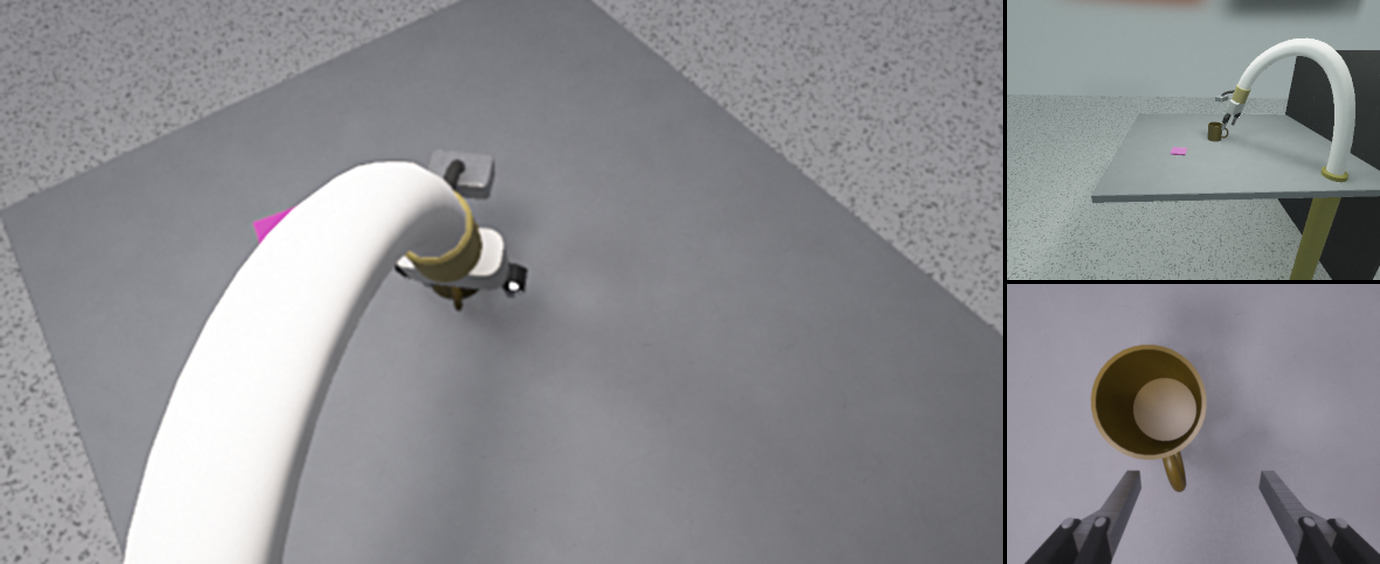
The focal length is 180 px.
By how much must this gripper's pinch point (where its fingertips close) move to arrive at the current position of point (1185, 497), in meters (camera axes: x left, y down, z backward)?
(0.014, 0.042, -0.073)

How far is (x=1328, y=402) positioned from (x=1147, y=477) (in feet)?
0.730

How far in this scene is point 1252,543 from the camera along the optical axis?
207 millimetres

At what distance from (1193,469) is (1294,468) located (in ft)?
0.382

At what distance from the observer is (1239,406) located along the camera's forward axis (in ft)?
0.666

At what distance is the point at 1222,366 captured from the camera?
0.201m

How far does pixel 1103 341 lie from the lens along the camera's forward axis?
0.197 meters

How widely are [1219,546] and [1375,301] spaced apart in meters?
0.331

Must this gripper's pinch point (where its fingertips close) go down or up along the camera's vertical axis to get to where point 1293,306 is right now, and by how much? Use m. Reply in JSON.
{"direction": "up", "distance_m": 0.172}

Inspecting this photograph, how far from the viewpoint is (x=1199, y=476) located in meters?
0.204

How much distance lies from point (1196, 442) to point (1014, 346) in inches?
8.75

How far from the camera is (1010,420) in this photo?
0.196 metres

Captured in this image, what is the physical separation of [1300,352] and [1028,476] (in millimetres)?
332

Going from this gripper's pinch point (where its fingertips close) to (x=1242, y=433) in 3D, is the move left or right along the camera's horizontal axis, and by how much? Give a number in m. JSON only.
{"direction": "right", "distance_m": 0.051}

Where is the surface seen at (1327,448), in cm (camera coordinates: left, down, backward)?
(-15.5, 2.8, -20.7)

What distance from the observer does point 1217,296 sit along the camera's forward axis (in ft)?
0.654

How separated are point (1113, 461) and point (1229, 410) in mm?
141

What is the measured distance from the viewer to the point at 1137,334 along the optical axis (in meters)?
0.198

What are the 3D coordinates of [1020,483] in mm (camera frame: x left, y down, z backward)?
(189, 65, -198)

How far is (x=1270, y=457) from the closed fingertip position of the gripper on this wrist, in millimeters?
112

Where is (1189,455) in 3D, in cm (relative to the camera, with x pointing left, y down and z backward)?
(0.5, 3.6, -20.3)

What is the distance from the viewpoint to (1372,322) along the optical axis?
8.09 inches
